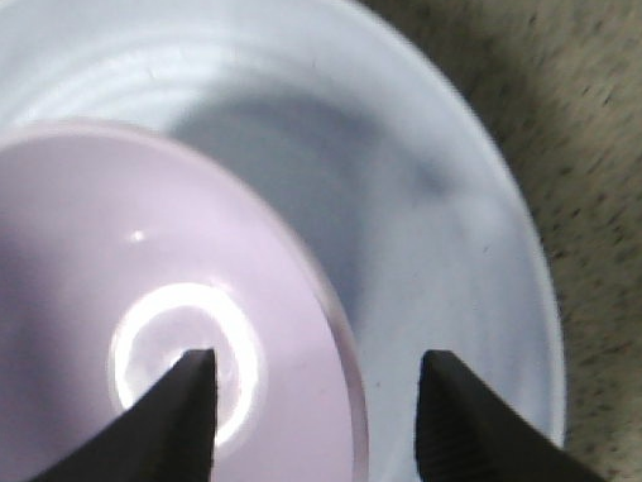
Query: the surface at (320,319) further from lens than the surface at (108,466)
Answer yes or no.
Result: Yes
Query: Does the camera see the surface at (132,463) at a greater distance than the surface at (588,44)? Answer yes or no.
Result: No
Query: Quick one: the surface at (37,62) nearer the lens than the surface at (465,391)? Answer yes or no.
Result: No
